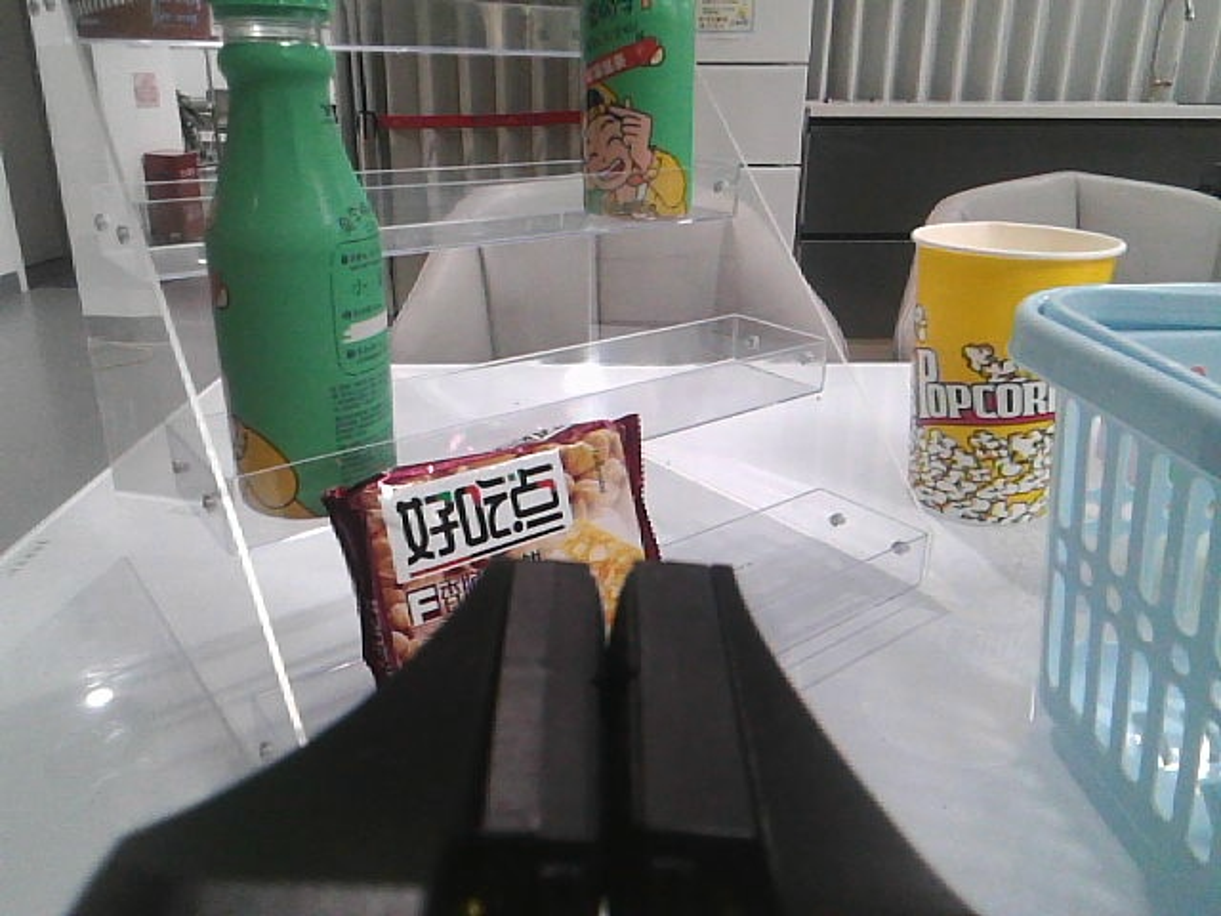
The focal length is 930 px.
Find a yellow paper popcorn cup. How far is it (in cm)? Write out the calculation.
Pixel: (983, 361)
Opposite edges: (1000, 521), (1019, 224)
Apparent size = sqrt((1019 - 1000)**2 + (521 - 224)**2) = 298 px
Physical size ~ 19.7 cm
Distance from the camera = focal length * physical size / apparent size = 930 * 19.7 / 298 = 61.5 cm
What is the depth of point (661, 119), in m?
0.518
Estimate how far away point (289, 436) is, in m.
0.366
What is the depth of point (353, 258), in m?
0.355
